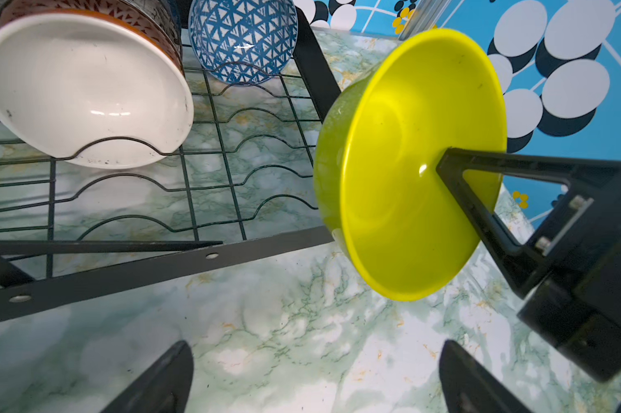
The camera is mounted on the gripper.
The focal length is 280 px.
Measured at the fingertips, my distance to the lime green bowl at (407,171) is 12 centimetres.
